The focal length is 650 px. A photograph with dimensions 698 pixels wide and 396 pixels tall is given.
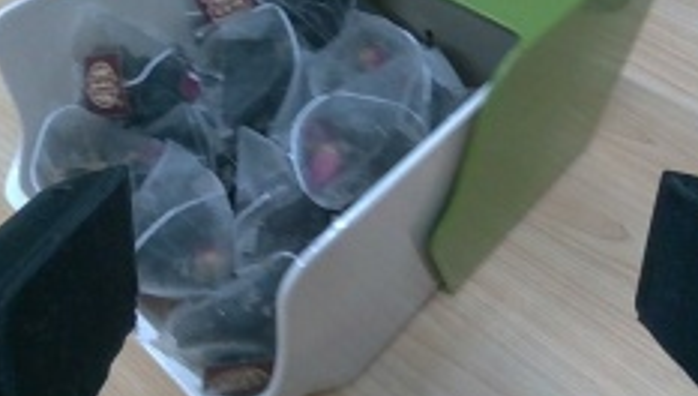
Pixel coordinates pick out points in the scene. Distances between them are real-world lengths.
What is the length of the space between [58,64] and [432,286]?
0.16 metres

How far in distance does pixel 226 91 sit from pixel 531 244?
15.3 cm

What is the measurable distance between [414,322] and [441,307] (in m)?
0.01

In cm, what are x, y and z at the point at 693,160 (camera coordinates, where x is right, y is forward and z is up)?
(16.7, 32.2, 1.8)

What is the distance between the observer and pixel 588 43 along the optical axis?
0.22m

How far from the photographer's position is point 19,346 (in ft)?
0.21

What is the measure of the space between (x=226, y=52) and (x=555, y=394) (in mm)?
169

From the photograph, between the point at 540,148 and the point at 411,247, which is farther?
the point at 540,148

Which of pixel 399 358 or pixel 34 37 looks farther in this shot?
pixel 399 358

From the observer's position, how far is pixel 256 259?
0.18 meters

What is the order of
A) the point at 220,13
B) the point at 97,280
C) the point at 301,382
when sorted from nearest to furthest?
the point at 97,280, the point at 301,382, the point at 220,13

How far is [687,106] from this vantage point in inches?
13.66

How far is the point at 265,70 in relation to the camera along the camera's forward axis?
0.677ft

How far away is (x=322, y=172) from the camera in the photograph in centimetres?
17.4

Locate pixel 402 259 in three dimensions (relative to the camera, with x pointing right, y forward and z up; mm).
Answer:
(16, 202, -19)

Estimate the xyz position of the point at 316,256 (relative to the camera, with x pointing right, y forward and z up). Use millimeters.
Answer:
(-7, 145, -13)

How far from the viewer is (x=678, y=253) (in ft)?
0.29

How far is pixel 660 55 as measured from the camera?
14.75 inches

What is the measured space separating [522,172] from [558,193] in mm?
70

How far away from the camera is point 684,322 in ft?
0.29

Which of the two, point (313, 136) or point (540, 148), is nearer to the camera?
point (313, 136)

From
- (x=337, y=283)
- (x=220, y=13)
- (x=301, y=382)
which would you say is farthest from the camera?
(x=220, y=13)
